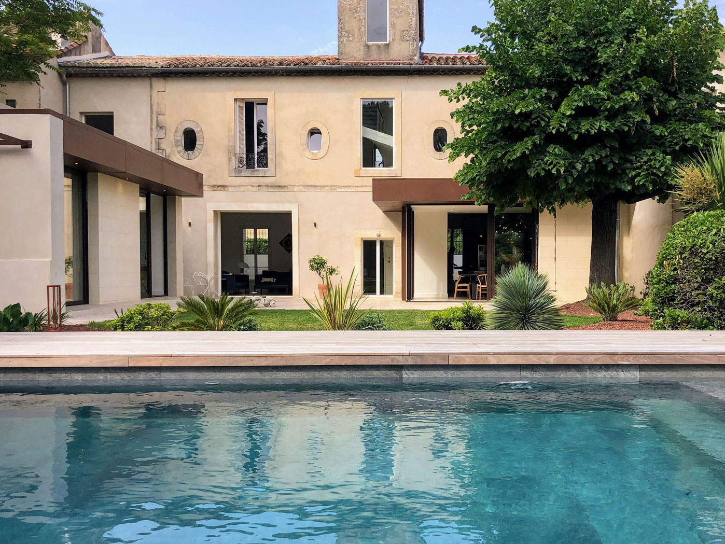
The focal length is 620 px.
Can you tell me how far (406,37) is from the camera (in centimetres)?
2092

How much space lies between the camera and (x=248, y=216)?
85.9 feet

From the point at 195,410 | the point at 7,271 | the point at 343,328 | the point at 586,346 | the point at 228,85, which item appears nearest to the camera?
the point at 195,410

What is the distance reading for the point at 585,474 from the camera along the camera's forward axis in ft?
13.1

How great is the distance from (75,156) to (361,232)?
1023 cm

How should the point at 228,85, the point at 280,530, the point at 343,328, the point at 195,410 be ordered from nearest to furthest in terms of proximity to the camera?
1. the point at 280,530
2. the point at 195,410
3. the point at 343,328
4. the point at 228,85

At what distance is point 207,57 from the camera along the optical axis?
21.3 m

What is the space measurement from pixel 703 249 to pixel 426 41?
52.2ft

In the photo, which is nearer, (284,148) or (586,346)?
(586,346)

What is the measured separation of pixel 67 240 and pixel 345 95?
34.5 feet

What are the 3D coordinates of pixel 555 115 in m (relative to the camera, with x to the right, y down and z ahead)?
(3.54, -2.86, 11.38)

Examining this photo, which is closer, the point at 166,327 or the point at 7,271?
the point at 166,327

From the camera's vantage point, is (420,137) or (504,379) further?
(420,137)

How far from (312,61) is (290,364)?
54.1 ft

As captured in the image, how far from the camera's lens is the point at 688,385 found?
5.82 meters

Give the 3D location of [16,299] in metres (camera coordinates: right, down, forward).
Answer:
(-6.13, 0.49, 11.00)

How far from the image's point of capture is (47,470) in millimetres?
4073

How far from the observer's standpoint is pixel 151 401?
5.56 m

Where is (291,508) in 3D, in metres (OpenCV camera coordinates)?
(-0.40, 1.33, 3.51)

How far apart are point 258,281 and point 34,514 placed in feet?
63.4

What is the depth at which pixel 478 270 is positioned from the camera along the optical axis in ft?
70.3

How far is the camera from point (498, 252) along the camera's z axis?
18907mm

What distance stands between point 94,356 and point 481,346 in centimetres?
383
